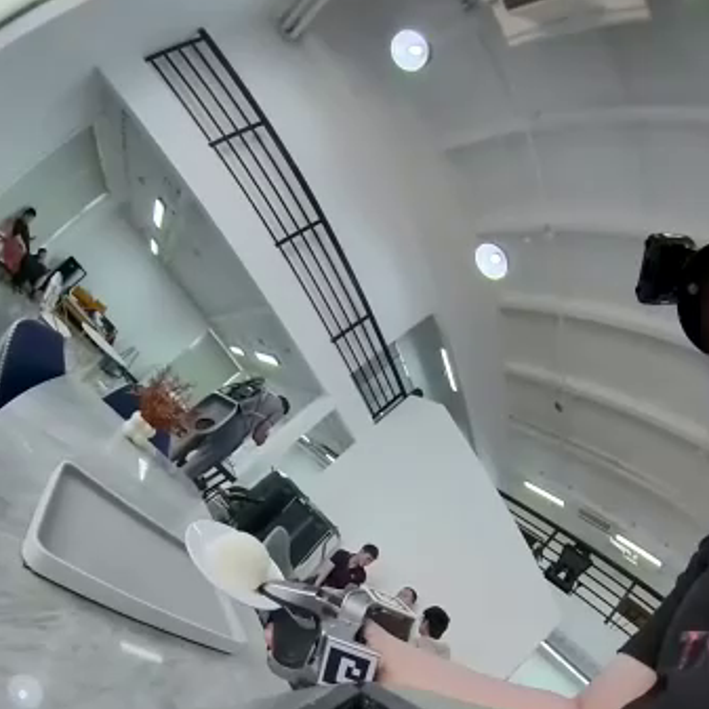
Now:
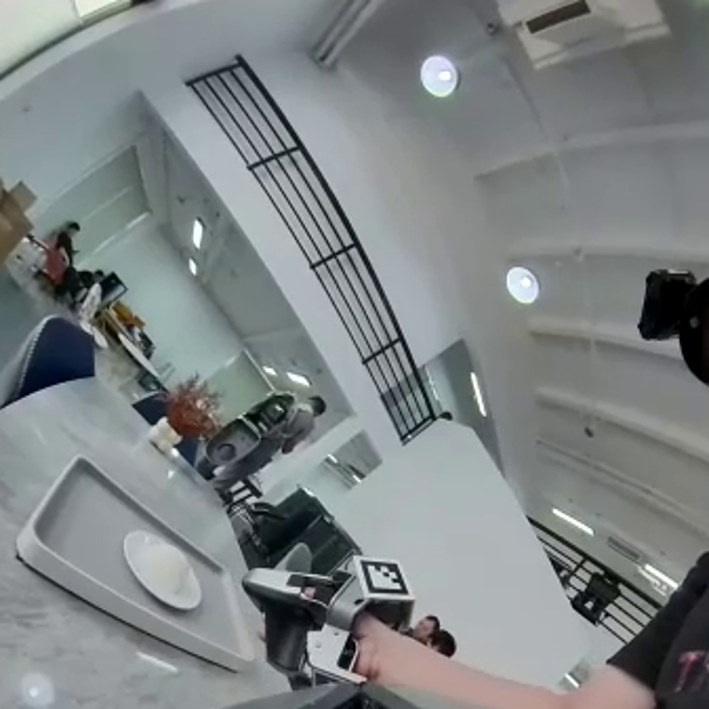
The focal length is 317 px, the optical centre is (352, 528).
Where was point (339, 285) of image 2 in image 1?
[306, 262]
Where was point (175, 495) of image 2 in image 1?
[158, 491]
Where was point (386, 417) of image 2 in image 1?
[357, 395]
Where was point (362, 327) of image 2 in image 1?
[330, 305]
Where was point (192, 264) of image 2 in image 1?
[153, 244]
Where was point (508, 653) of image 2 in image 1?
[483, 622]
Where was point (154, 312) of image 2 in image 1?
[115, 295]
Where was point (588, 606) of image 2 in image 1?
[560, 577]
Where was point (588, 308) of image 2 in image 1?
[557, 283]
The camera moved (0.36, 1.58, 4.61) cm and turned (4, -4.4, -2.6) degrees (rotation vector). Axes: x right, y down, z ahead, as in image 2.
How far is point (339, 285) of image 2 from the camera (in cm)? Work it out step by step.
Same point in image 1: (306, 262)
Lens distortion: too large to triangulate
Depth by eye ≈ 367.9 cm
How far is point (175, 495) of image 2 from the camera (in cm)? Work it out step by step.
Same point in image 1: (158, 491)
Lens distortion: too large to triangulate
Depth by eye ≈ 80.2 cm
